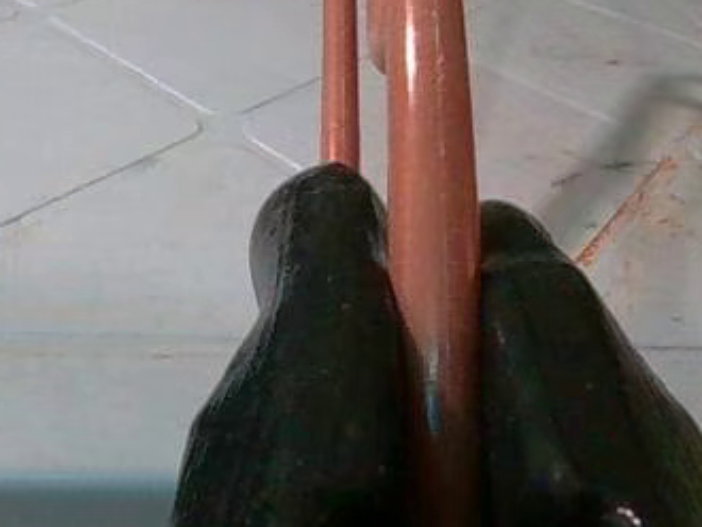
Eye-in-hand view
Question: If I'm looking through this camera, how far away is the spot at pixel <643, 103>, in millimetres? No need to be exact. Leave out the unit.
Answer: 296

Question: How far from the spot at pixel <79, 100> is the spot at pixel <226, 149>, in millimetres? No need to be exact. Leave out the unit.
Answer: 51

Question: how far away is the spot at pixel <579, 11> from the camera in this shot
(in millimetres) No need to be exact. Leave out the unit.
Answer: 379

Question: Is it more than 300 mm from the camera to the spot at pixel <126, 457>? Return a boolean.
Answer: false

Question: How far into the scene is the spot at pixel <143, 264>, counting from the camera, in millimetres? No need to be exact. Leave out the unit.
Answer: 180

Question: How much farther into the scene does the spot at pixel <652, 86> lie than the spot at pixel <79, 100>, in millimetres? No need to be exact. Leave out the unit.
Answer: 63

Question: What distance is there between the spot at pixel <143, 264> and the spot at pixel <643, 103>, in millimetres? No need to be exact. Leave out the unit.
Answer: 192

